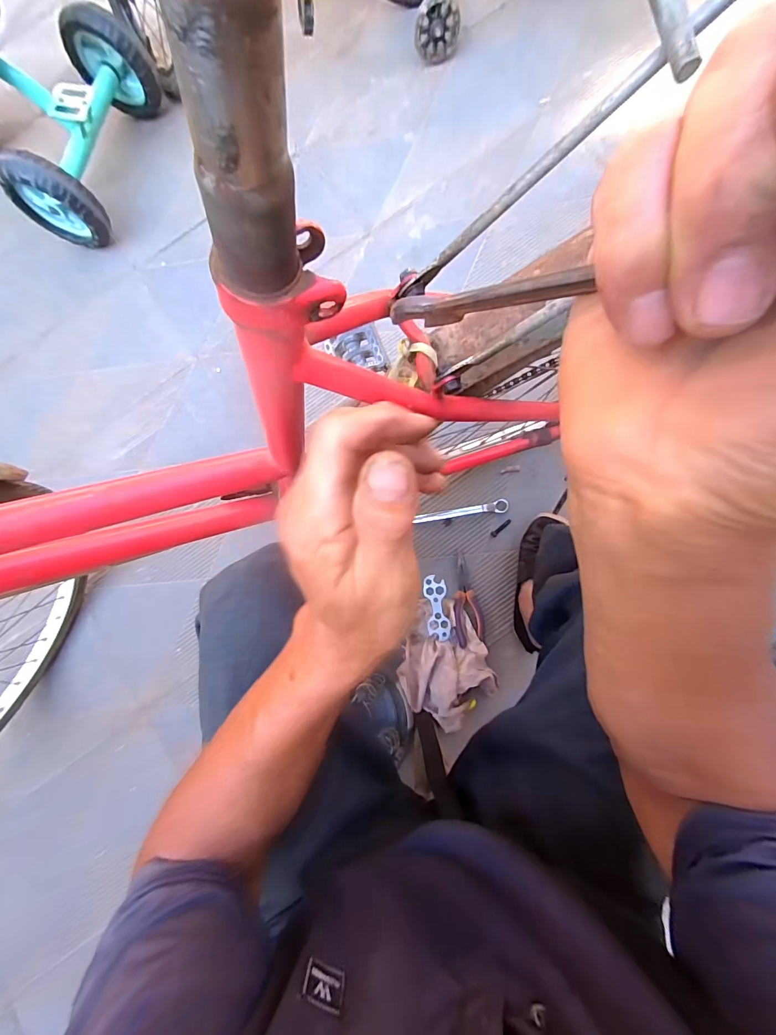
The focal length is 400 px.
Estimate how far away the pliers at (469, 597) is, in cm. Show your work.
Opposite edges: (456, 555), (483, 641)
Physical span across the view: about 17.7 cm
Apparent span = sqrt((483 - 456)^2 + (641 - 555)^2) = 90 px
Distance = focal length * physical span / apparent span = 400 * 17.7 / 90 = 78.7 cm
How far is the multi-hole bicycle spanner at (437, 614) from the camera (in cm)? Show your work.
Opposite edges: (432, 574), (441, 642)
Physical span across the view: about 13.4 cm
Apparent span = sqrt((441 - 432)^2 + (642 - 574)^2) = 69 px
Distance = focal length * physical span / apparent span = 400 * 13.4 / 69 = 77.7 cm
